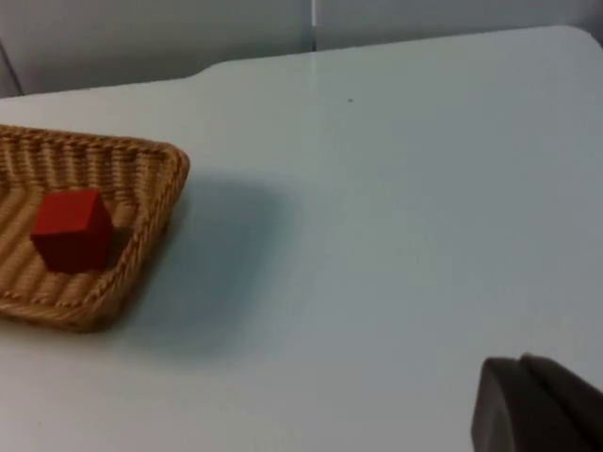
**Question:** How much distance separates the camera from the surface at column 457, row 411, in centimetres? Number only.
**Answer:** 41.7

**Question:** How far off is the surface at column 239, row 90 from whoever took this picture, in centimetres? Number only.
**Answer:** 71.7

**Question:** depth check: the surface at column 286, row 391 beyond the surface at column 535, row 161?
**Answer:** No.

